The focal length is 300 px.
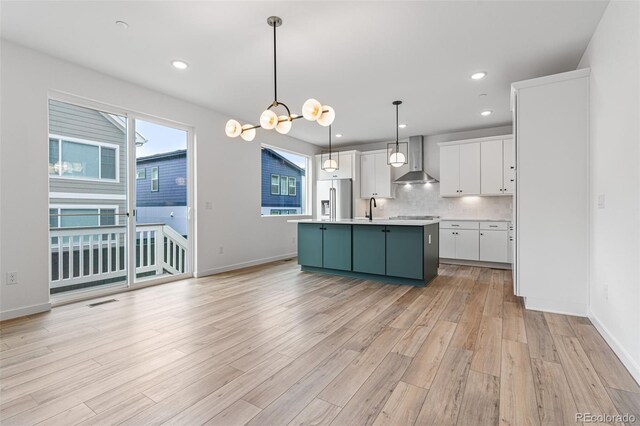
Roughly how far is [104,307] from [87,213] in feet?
3.90

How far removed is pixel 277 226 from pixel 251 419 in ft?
16.3

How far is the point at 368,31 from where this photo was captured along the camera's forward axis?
109 inches

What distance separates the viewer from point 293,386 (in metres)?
1.79

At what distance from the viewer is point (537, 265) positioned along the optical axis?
314 centimetres

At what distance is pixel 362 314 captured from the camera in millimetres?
3025

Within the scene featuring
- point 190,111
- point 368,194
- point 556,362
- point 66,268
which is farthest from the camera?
point 368,194

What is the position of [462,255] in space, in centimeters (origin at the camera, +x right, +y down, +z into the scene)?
(269, 80, 564)

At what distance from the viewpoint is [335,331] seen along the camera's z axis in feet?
8.57

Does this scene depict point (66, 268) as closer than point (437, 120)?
Yes

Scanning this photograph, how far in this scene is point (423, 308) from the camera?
3209 millimetres

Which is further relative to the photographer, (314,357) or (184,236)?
(184,236)

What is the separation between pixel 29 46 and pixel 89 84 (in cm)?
57

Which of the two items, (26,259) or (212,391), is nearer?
(212,391)

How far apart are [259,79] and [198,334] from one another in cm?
302

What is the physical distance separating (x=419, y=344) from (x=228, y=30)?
3.19 metres

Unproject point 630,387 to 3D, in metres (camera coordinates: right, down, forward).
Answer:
(1.84, 1.04, 1.77)

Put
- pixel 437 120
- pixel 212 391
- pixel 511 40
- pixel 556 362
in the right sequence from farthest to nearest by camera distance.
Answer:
pixel 437 120 → pixel 511 40 → pixel 556 362 → pixel 212 391

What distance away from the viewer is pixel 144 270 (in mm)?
4352

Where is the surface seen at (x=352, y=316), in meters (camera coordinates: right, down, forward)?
(0.32, 1.03, 2.97)

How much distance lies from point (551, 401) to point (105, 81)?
5.15m

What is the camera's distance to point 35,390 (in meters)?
1.76

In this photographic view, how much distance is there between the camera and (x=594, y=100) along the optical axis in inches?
107
